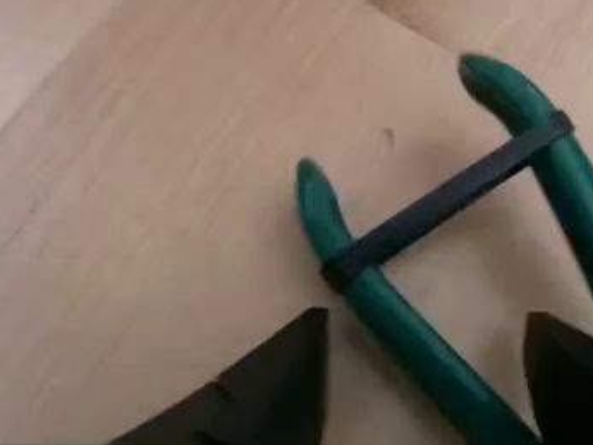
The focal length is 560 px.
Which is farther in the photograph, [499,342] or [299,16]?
[299,16]

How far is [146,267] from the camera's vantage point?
11.6 cm

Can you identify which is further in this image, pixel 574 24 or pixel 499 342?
pixel 574 24

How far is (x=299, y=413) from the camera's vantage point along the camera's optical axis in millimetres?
80

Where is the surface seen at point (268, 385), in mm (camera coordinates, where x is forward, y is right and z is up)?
(74, -3, -21)

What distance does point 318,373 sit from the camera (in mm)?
92

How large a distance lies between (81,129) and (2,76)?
21 mm

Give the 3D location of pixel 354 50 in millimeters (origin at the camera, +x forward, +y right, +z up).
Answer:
(132, 14, 40)

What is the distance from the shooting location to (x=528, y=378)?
9.9cm

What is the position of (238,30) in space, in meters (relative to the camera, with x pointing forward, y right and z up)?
(0.134, -0.013, 0.044)

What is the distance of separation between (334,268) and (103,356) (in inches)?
1.81

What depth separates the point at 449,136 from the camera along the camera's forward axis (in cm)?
12.5

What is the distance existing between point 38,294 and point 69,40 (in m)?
0.057

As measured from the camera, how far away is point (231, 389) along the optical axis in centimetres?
7.4

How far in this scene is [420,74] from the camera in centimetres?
13.0

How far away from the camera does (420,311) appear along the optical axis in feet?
0.368

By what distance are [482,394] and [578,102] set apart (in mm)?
76

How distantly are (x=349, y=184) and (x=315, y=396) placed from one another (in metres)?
0.048

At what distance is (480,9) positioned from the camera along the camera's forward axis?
5.36 inches

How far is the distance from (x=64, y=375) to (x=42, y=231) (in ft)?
0.095
